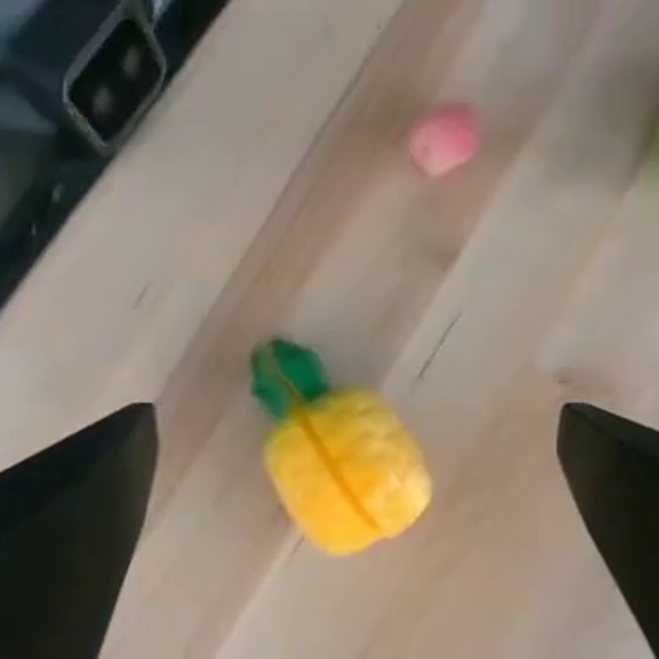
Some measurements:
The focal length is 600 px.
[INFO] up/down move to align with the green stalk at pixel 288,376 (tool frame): down: 3.1 cm
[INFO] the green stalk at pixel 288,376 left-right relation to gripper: left
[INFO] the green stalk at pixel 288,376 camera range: 20.4 cm
